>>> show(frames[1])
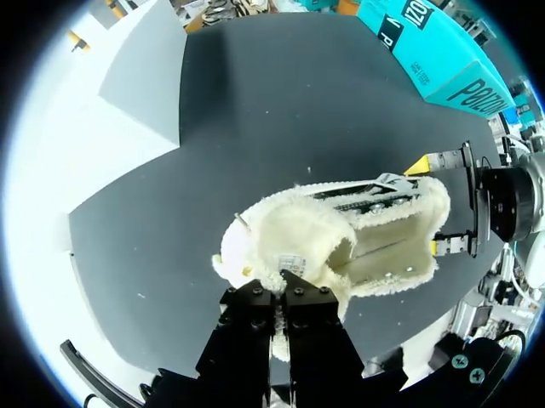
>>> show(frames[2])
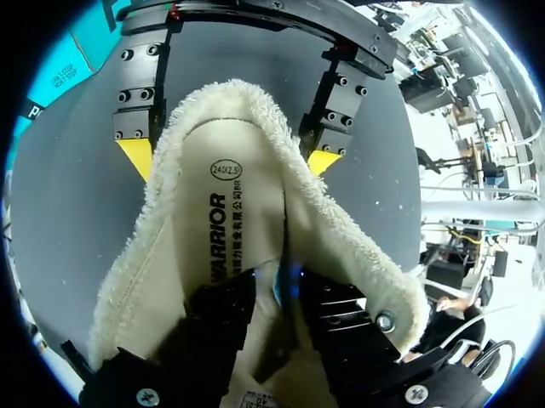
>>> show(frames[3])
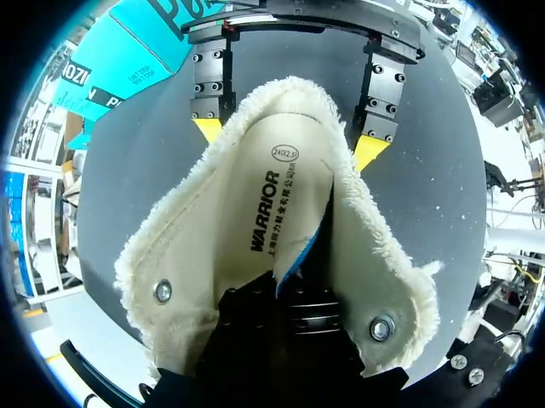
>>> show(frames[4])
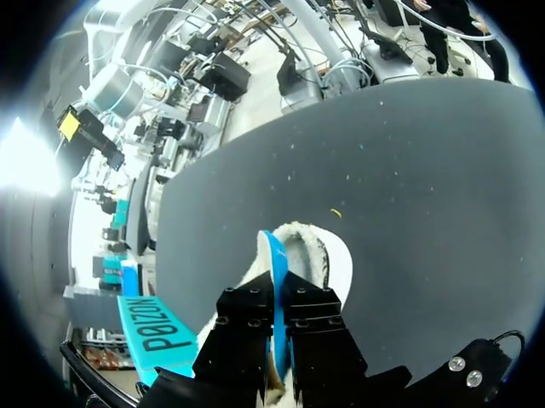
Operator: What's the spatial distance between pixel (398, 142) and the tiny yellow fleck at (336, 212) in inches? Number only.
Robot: 3.9
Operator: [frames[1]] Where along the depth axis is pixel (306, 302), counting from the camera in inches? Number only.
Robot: 2.8
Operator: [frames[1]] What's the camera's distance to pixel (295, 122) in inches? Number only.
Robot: 7.6
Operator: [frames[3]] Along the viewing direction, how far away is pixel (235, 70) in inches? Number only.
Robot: 5.7
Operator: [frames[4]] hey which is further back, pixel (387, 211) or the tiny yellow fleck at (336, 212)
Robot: tiny yellow fleck at (336, 212)
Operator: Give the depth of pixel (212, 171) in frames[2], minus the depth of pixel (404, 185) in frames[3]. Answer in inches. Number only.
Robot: -1.2
